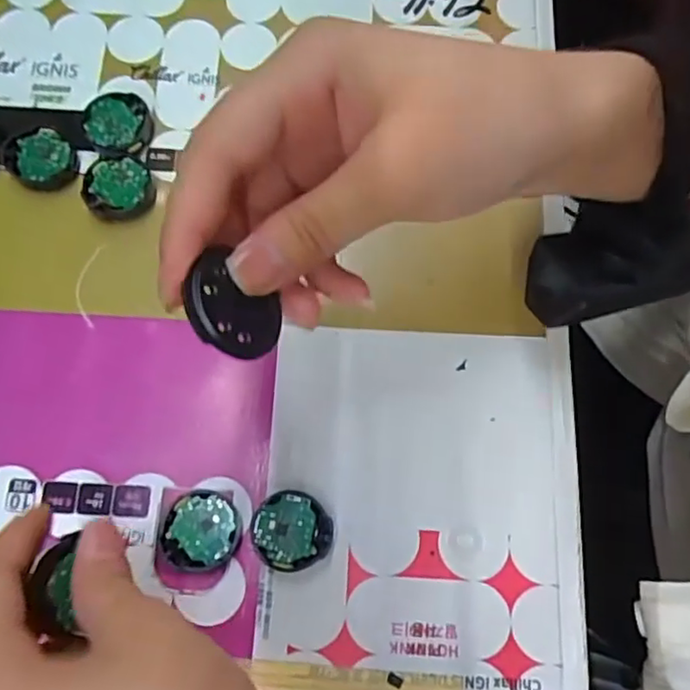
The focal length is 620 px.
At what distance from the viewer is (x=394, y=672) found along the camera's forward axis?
23.4 cm

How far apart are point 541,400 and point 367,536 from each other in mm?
92

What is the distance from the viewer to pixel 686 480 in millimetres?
279

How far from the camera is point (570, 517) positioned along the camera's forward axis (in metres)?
0.247

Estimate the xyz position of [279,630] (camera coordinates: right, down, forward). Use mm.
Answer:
(-25, 110, 237)

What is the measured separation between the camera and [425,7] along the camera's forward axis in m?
0.317

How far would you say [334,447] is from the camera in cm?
25.5

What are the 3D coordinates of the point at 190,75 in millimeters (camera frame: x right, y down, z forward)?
(-76, -132, 302)

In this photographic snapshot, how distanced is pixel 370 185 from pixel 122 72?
0.697 ft

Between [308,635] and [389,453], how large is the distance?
0.250ft

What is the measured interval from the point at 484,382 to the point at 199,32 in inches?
8.76

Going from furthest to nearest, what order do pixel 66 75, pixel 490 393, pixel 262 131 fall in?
pixel 66 75 → pixel 490 393 → pixel 262 131

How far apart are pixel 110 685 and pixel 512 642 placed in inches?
6.27

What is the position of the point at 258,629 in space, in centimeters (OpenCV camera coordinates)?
(-3.3, 11.0, 23.7)

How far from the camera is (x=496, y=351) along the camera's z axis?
0.876 ft

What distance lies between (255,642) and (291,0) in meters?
0.302

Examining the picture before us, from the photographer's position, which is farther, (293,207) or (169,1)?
(169,1)

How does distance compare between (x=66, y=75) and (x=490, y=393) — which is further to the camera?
(x=66, y=75)

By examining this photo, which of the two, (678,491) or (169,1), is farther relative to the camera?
(169,1)

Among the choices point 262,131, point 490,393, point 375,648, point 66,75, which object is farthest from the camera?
point 66,75

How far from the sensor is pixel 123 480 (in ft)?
0.829

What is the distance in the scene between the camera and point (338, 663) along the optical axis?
235mm

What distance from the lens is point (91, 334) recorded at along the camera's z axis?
267 millimetres
